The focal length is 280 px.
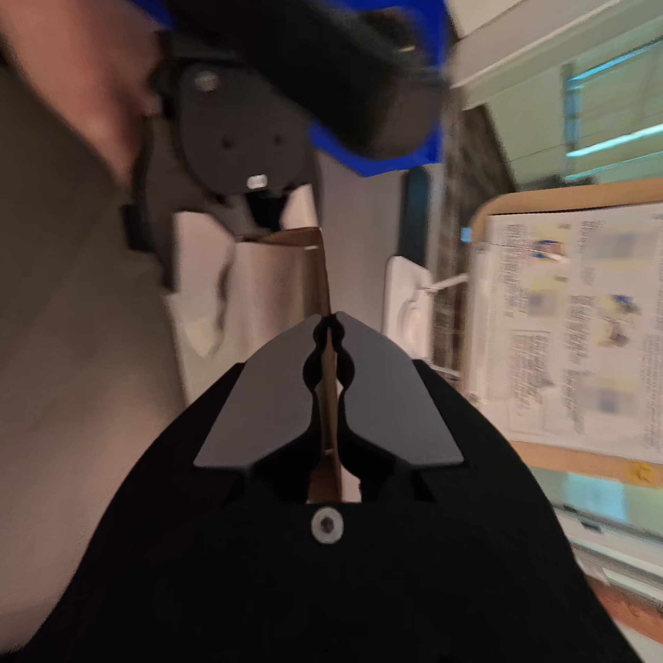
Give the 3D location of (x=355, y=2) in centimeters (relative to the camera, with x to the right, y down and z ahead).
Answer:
(2.9, -39.3, 33.3)

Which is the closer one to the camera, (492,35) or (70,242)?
(70,242)

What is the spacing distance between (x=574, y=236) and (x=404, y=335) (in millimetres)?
254

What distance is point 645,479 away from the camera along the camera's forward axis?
0.305 meters

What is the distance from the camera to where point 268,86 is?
4.88 inches

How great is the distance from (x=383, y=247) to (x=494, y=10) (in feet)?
11.462

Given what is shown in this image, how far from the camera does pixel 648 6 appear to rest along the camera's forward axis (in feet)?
6.678

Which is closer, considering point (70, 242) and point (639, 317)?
point (70, 242)

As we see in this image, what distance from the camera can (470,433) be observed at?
0.234 feet

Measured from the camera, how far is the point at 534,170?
4.463 m

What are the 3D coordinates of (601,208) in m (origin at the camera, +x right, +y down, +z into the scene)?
(0.313, -0.142, 0.323)

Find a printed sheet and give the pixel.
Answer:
(574, 323)

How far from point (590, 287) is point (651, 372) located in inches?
4.27

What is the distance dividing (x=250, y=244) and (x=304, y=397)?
0.097 m

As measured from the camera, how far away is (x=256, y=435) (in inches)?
2.78

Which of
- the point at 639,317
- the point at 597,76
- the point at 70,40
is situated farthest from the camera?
the point at 597,76

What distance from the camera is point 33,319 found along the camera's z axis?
16.2cm

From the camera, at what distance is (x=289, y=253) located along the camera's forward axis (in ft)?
0.537
